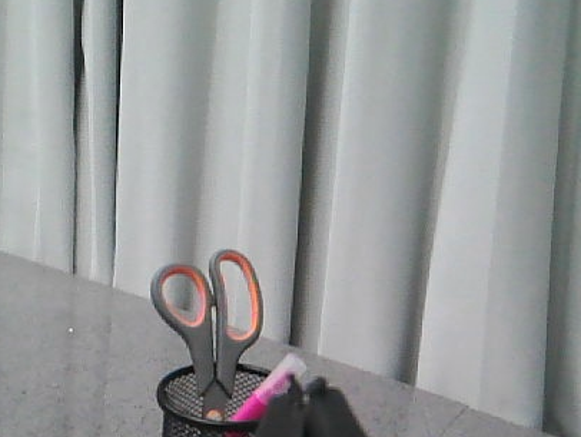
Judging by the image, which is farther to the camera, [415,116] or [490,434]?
[415,116]

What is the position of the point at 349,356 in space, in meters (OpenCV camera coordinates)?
(0.066, 0.152, 0.766)

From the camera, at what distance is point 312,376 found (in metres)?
0.73

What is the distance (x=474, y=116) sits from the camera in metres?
0.66

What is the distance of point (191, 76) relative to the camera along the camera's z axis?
854 mm

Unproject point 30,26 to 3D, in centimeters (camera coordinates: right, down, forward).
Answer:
(-33.7, -24.8, 94.2)

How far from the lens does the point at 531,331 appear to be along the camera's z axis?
66.6 cm

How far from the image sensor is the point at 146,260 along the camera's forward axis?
2.945 ft

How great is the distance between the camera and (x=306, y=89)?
794 mm

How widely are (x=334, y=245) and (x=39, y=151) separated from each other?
458 mm

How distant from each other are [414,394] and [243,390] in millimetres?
277

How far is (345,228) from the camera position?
0.74 metres

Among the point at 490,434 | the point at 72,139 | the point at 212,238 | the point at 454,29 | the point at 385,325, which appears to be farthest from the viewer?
the point at 72,139

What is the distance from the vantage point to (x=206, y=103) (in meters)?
0.87

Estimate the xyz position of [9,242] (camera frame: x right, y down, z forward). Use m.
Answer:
(-0.409, 0.036, 1.040)

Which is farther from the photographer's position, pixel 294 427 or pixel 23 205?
pixel 23 205

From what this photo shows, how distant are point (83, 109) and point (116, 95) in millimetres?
58

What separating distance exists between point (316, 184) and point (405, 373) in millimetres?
232

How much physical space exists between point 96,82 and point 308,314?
393 mm

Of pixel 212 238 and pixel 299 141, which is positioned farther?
pixel 212 238

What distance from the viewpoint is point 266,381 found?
1.521 ft

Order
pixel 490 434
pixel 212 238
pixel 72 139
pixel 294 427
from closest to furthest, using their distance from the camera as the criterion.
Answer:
pixel 294 427
pixel 490 434
pixel 212 238
pixel 72 139

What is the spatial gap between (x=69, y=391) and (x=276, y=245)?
27.5 centimetres
